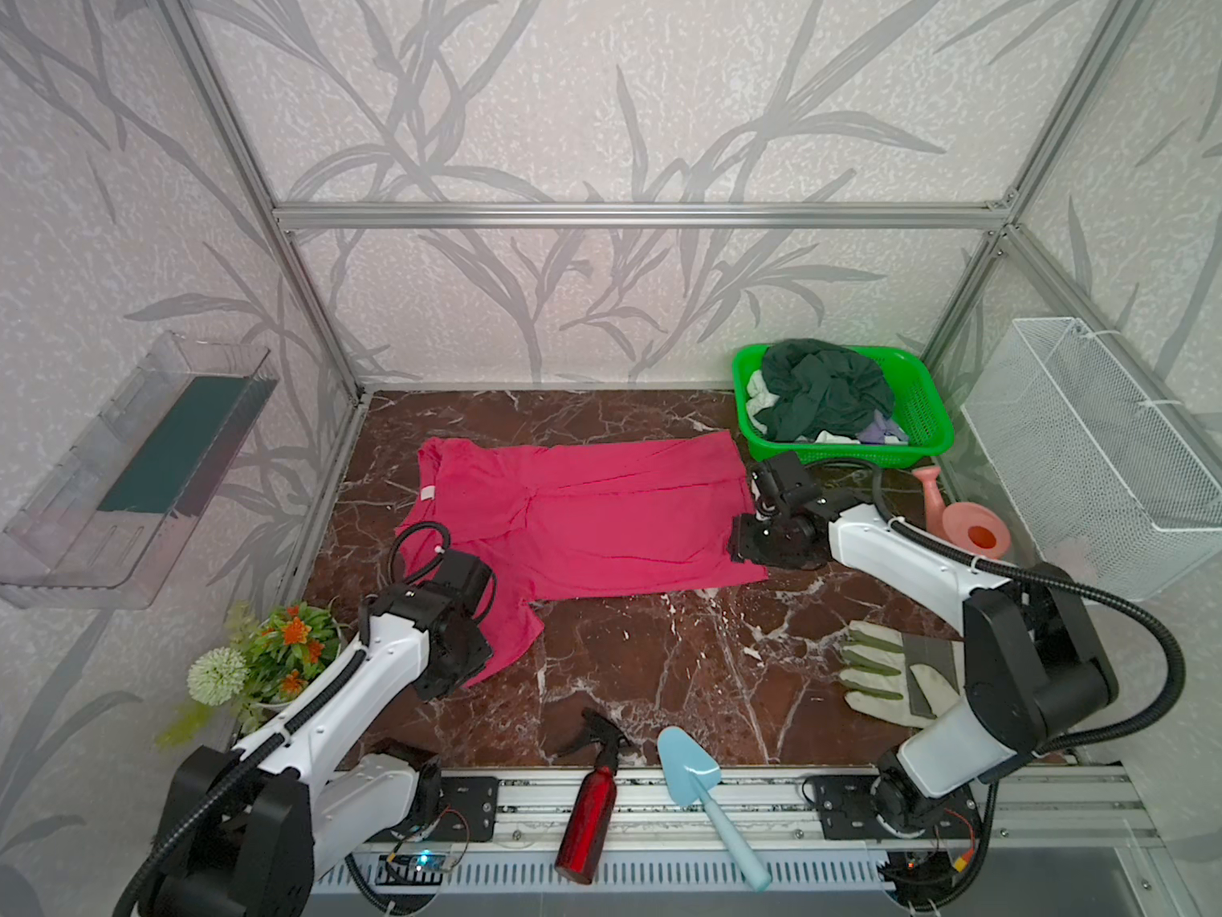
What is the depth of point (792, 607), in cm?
93.2
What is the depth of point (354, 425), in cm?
120.8
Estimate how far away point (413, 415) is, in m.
1.20
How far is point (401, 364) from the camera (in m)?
1.25
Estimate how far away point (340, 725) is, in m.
0.47
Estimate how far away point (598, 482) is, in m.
1.08
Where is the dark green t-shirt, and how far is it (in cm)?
(820, 385), 106.5 cm
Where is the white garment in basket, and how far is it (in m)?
(760, 397), 1.186 m
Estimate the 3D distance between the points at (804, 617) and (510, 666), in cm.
45.9
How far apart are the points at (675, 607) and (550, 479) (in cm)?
33.3
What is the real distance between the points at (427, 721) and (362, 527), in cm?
36.1
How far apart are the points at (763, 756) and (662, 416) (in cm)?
62.9
